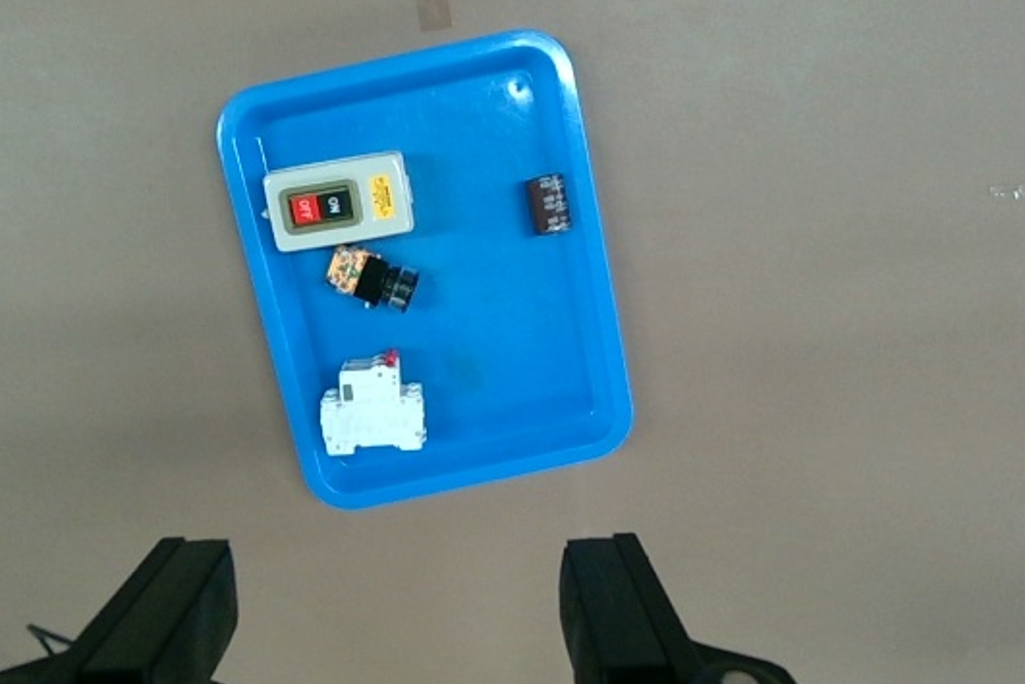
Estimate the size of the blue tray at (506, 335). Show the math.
Real size ≈ 33.0 cm
Edge pixels: (385, 60), (476, 481)
Size in pixels = √((476 − 385)² + (481 − 60)²) = 431 px
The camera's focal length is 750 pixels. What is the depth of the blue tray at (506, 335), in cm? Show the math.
Depth = focal length × real size / size in pixels = 750 × 33.0 / 431 = 57.4 cm
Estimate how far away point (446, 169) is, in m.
0.574
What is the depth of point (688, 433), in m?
0.622
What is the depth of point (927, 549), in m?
0.649
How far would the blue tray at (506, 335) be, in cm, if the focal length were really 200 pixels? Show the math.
Depth = focal length × real size / size in pixels = 200 × 33.0 / 431 = 15.3 cm
